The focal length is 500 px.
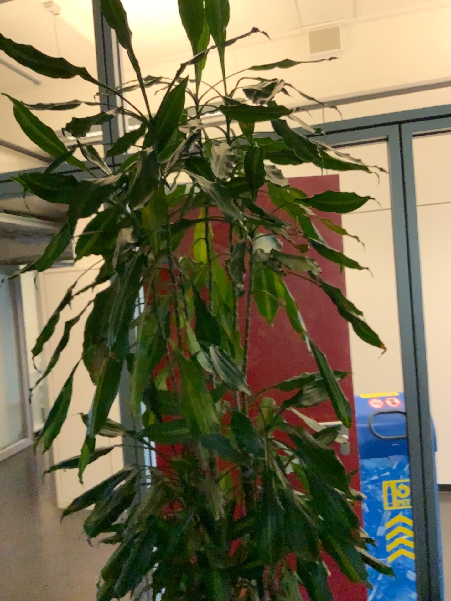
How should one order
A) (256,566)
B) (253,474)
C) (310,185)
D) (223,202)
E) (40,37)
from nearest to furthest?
(223,202) → (256,566) → (253,474) → (310,185) → (40,37)

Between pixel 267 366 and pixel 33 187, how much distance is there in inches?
54.9

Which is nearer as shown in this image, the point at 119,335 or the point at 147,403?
the point at 119,335

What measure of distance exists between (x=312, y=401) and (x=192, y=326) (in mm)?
340

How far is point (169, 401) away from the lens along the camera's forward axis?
1.24 m

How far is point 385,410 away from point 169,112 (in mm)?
1704

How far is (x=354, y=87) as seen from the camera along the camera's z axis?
3.81 m

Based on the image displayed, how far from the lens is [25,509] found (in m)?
3.89

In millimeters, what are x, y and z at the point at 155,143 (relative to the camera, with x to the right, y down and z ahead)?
(-143, -311, 1041)

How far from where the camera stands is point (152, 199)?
1032 mm

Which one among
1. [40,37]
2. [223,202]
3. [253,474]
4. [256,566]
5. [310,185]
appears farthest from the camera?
[40,37]

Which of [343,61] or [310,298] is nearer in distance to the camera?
[310,298]

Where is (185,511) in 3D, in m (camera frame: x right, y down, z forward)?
(-0.09, 0.48, 1.12)

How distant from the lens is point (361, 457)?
7.20 ft

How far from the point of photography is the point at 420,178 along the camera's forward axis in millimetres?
3609

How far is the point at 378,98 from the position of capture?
3744mm

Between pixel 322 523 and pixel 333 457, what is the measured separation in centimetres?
20

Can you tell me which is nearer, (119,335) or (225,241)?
(119,335)

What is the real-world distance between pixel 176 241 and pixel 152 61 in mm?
3362

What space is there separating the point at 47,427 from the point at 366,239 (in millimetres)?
3382

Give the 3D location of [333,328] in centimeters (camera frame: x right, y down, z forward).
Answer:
(48, 15, 220)

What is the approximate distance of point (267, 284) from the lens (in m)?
1.42

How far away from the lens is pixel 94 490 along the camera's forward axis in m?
1.07
